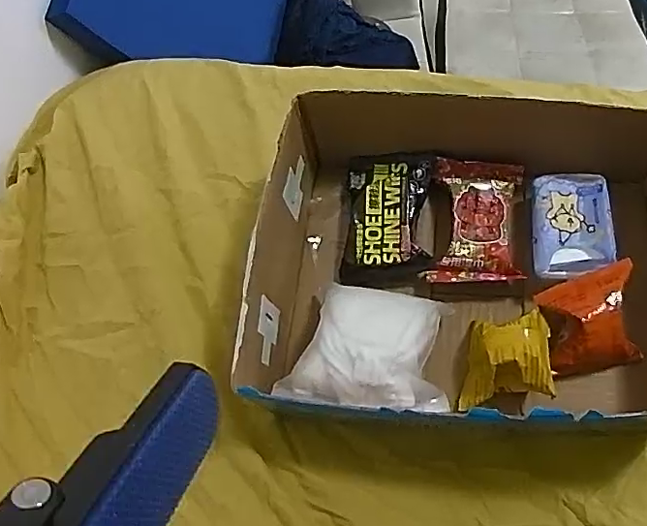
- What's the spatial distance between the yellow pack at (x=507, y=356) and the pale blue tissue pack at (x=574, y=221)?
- Just about 135 mm.
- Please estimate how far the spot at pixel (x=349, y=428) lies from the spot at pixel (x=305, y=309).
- Looks like 105 mm.
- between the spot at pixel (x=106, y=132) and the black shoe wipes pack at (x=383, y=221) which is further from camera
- The spot at pixel (x=106, y=132), by depth.
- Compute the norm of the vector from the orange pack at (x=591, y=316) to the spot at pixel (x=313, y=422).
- That's roughly 224 mm.
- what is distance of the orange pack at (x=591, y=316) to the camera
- Depth: 401 mm.
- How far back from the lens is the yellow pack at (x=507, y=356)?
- I'd estimate 405 mm.
